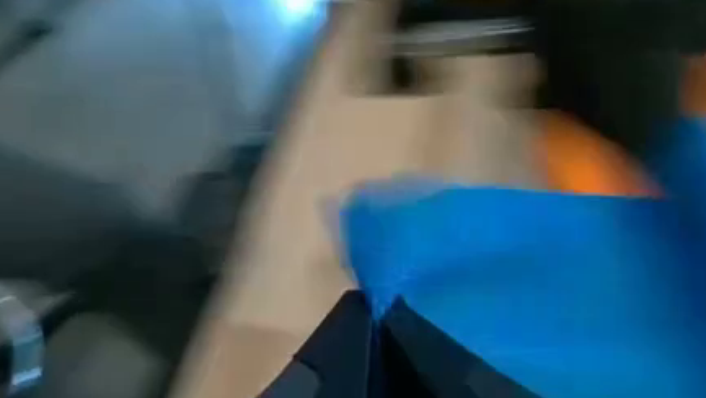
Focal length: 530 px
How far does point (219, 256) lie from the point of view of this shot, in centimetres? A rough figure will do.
about 29 cm
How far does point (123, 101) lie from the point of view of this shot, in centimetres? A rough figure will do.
about 163 cm
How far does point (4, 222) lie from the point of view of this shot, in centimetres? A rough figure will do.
about 51 cm
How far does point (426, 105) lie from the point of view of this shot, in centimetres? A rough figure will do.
about 42 cm
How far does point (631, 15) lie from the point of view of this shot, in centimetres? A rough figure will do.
about 18 cm
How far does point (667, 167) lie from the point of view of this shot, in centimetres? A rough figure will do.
about 18 cm
